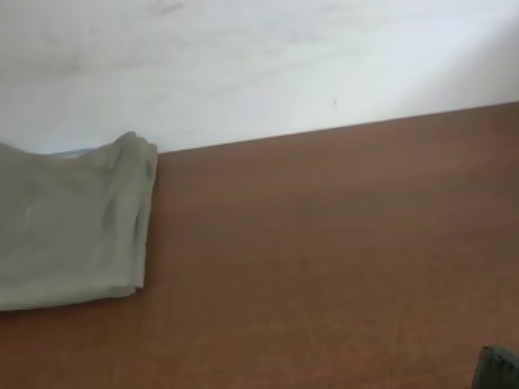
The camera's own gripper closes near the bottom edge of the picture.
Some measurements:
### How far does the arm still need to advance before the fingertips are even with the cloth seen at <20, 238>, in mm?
approximately 314 millimeters

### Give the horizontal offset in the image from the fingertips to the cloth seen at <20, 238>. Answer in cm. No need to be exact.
20 centimeters to the left

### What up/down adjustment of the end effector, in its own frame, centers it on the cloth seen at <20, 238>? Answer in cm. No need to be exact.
15 centimeters down

